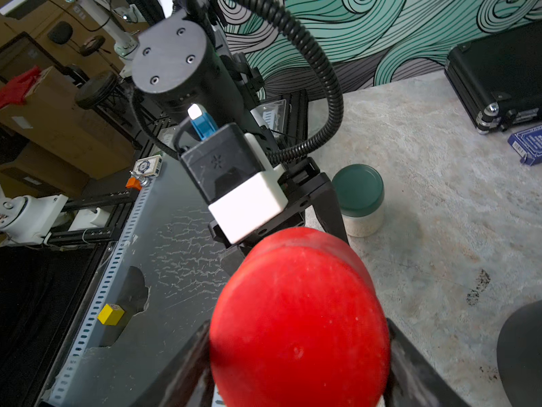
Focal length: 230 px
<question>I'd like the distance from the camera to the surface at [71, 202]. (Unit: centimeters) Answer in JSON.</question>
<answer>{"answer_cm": 80.6}</answer>
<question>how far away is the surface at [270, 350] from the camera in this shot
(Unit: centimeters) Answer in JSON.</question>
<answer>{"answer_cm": 7.7}</answer>
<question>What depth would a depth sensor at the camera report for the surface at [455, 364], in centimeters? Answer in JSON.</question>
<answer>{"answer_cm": 29.0}</answer>
